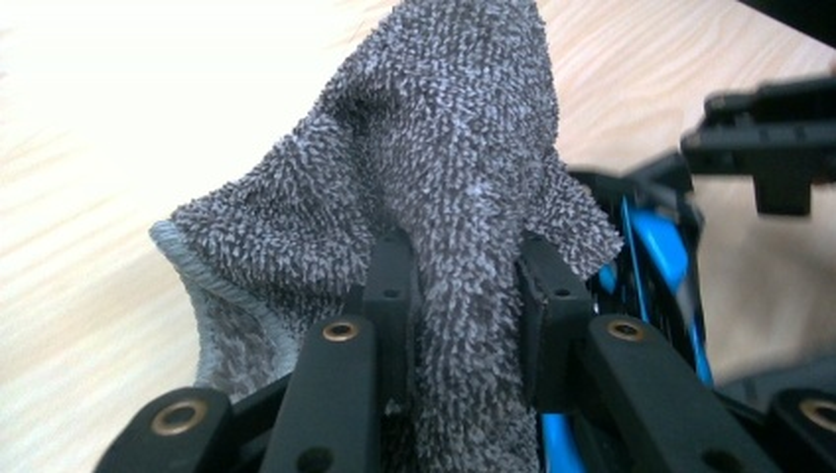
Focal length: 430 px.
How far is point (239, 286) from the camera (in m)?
0.11
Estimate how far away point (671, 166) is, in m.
0.17
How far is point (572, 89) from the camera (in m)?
0.26
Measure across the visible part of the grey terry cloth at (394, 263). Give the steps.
Real size ~ 10.9 cm
Edge pixels: (199, 334), (588, 193)
Apparent size = sqrt((588 - 199)**2 + (334 - 193)**2) = 414 px
